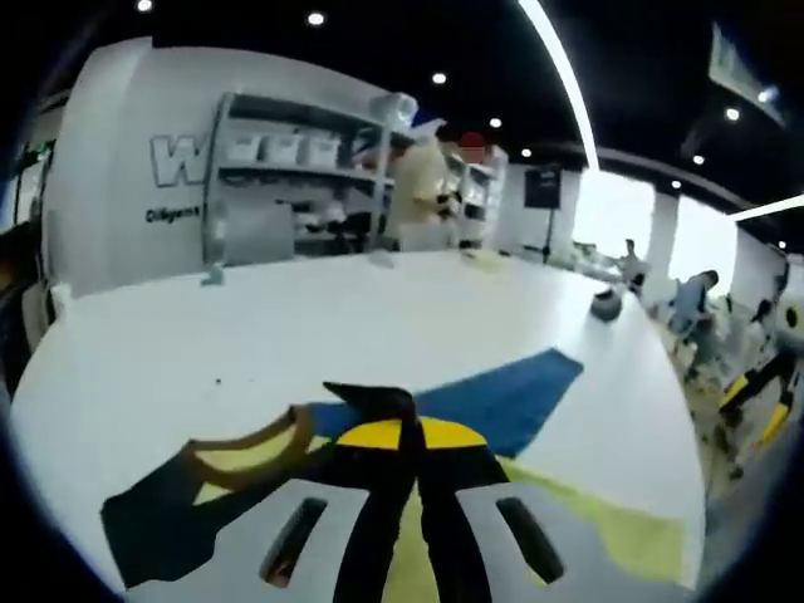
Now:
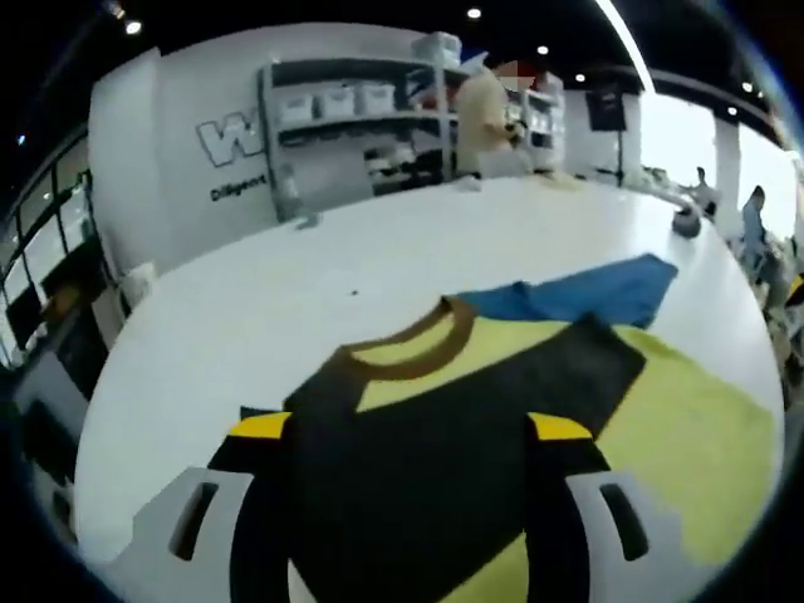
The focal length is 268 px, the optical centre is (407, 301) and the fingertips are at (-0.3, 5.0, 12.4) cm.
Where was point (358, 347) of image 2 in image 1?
[204, 446]
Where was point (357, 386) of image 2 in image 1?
[194, 485]
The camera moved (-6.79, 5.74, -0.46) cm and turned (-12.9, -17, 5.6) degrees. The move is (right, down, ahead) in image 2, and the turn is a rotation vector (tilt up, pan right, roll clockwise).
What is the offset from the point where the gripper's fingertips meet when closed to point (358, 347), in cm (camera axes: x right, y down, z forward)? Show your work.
In image 1: (204, 446)
Lens distortion: too large to triangulate
Estimated depth ≈ 23.5 cm
Right of the camera = (x − centre x) × depth ÷ focal length = (358 − 407) × 23.5 ÷ 268 = -4.3 cm
Down from the camera = (y − centre y) × depth ÷ focal length = (347 − 301) × 23.5 ÷ 268 = 4.0 cm
Offset = (right, down, depth) − fingertips = (-4.3, 4.0, 23.5) − (-0.3, 5.0, 12.4) = (-4.0, -1.0, 11.1) cm
Between the fingers? no
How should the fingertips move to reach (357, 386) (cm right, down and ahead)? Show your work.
In image 1: (194, 485)
Lens distortion: too large to triangulate
Estimated depth ≈ 19.6 cm
Right of the camera ≈ -3.8 cm
Down from the camera ≈ 6.5 cm
Offset = (right, down, depth) − fingertips = (-3.8, 6.5, 19.6) − (-0.3, 5.0, 12.4) = (-3.5, 1.5, 7.2) cm
Between the fingers? no
